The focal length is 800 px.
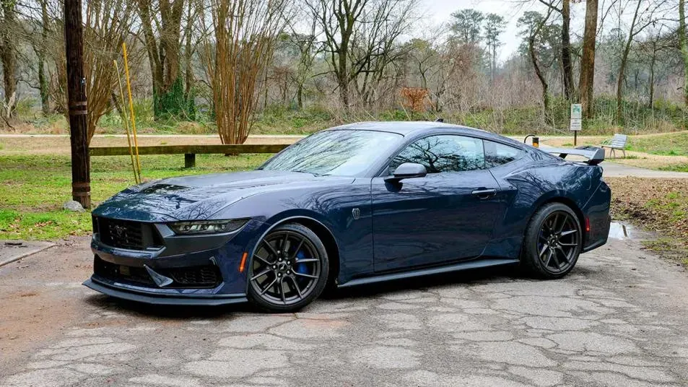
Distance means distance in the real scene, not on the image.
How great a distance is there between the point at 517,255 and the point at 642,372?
8.62 feet

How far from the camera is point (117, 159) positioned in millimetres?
25312

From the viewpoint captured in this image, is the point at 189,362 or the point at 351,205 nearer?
the point at 189,362

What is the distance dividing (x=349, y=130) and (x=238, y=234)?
2.08 meters

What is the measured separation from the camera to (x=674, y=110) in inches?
1624

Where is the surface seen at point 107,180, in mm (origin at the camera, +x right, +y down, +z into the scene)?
(-5177, -293, 17641)

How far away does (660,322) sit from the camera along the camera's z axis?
576 cm

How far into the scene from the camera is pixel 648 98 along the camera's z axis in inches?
1727

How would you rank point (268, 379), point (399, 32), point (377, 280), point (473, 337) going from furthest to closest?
point (399, 32) → point (377, 280) → point (473, 337) → point (268, 379)

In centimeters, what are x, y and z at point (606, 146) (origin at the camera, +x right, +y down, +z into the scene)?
(862, -153, 2647)

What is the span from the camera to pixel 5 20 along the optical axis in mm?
18797

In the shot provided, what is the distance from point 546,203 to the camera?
7.29m

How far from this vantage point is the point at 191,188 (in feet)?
19.5

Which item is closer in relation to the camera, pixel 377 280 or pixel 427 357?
pixel 427 357

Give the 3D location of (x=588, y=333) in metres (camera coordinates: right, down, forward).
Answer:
(1.63, 0.94, 5.38)

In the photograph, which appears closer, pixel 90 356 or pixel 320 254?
pixel 90 356

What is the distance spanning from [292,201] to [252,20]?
19.6 m

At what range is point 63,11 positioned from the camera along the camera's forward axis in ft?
65.4

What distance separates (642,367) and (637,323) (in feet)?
3.69

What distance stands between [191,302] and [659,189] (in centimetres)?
1119

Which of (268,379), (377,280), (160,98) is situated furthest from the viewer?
(160,98)

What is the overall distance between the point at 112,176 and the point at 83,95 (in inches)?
301

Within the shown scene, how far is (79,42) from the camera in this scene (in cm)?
1162
